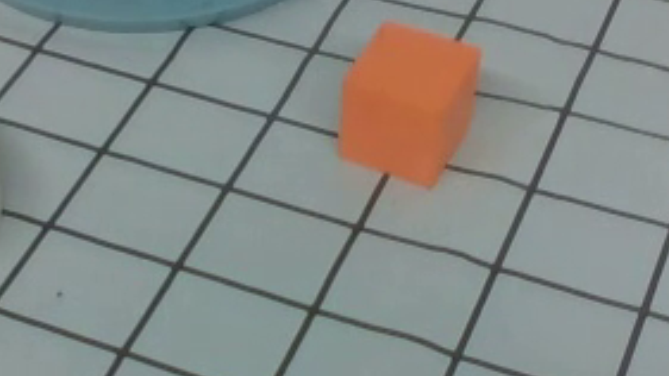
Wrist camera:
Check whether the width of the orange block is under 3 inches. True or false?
True.
